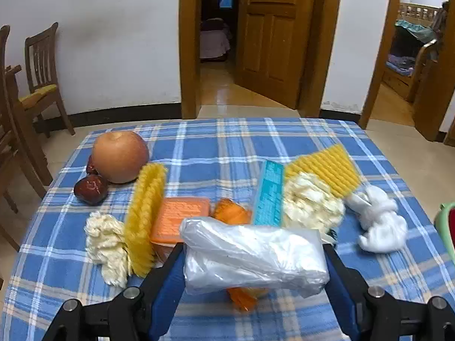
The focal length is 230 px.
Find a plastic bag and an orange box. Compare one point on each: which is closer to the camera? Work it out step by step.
Plastic bag: pixel (225, 256), depth ≈ 9.2 cm
Orange box: pixel (175, 210), depth ≈ 18.7 cm
Depths: 9.2 < 18.7
Closer to the camera: plastic bag
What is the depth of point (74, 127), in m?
1.443
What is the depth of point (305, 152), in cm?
34.1
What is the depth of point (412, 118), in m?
2.148
